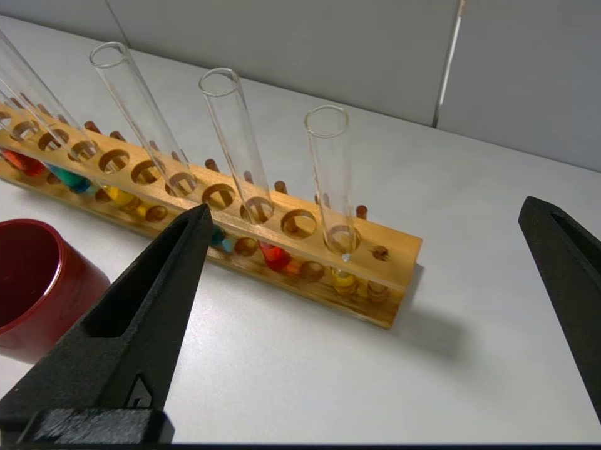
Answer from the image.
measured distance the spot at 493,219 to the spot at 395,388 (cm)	17.0
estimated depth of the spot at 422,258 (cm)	33.1
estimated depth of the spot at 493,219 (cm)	34.3
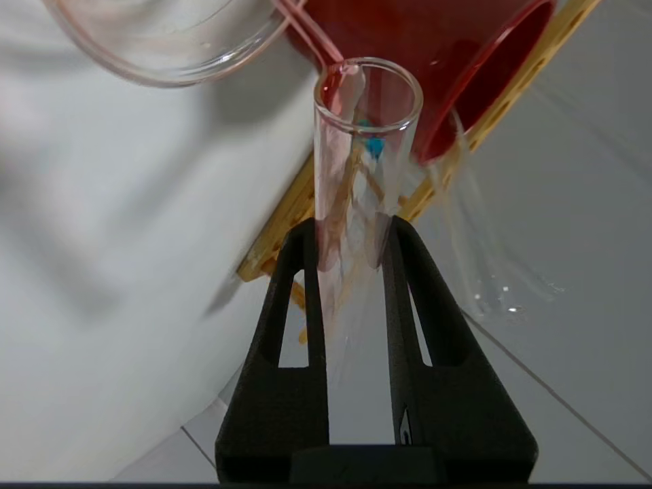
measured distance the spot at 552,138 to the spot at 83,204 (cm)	43.6
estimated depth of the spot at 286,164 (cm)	30.9
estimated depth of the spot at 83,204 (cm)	18.3
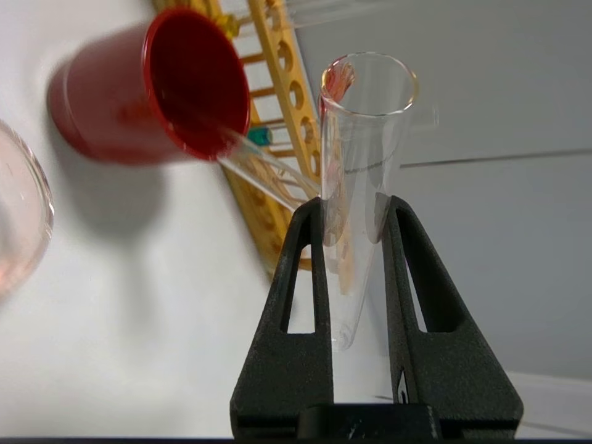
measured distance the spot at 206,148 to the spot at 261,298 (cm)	22.1
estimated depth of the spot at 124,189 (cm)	28.1
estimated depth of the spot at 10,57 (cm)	22.2
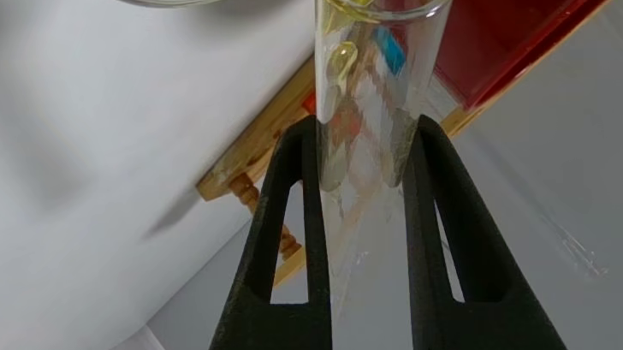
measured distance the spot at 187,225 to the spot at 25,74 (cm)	30.6
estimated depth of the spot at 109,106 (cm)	21.1
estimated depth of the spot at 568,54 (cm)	46.3
